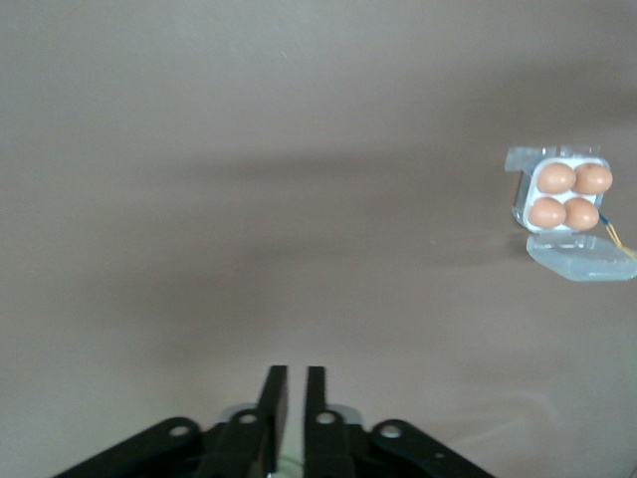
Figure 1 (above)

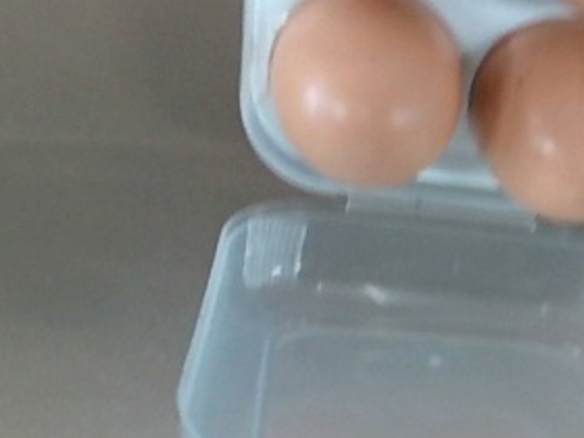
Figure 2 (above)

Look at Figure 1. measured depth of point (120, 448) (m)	0.101
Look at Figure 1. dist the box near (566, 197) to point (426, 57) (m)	0.260
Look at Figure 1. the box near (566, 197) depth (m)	0.503
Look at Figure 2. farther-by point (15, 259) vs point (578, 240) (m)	0.040
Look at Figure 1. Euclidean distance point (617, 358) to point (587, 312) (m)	0.138
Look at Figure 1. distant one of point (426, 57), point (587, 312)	point (587, 312)
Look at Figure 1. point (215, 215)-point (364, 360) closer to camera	point (215, 215)
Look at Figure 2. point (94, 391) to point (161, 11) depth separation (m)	0.083
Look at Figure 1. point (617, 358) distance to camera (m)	0.682
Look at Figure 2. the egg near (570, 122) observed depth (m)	0.176
